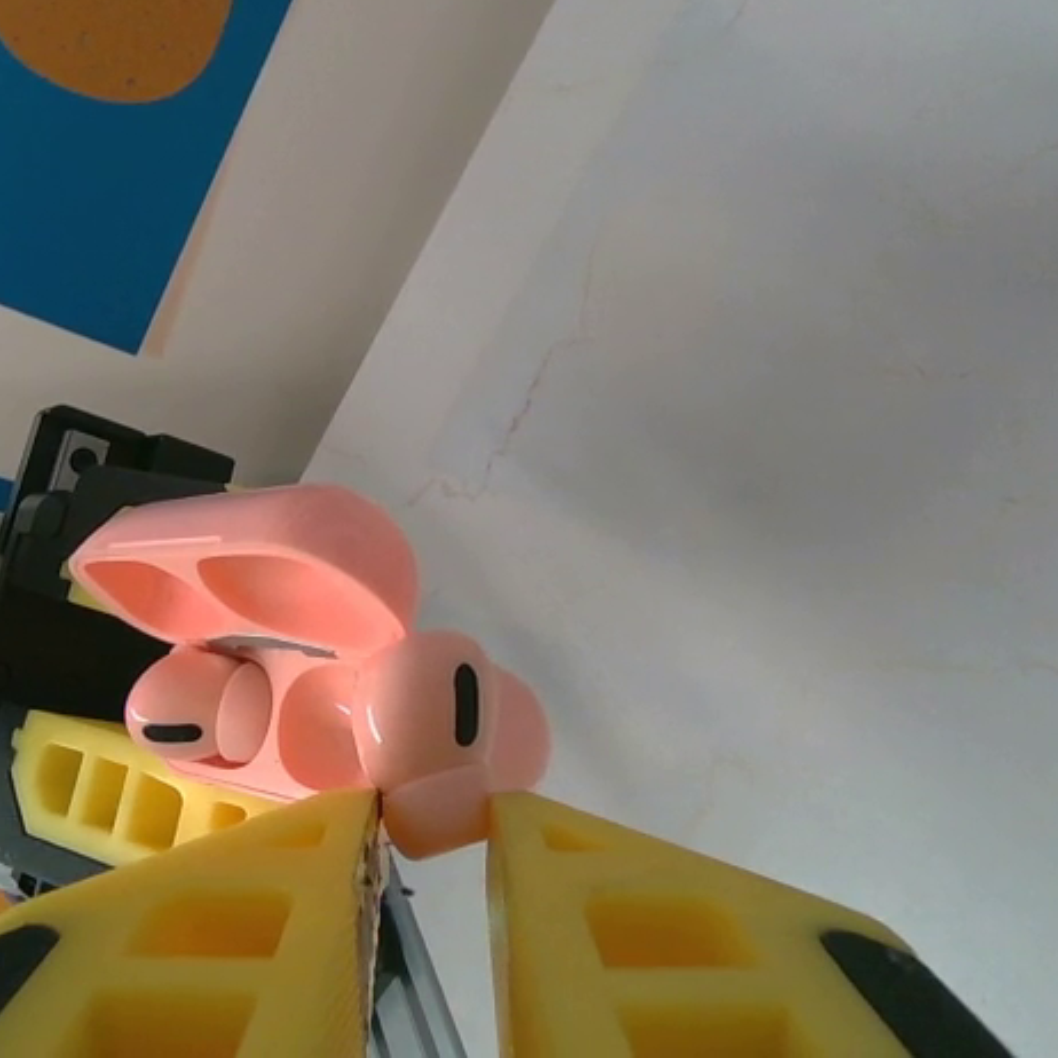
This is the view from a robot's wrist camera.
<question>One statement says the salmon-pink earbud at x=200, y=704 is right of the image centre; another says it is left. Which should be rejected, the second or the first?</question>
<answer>the first</answer>
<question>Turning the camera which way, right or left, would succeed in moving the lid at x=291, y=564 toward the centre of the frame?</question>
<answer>left</answer>
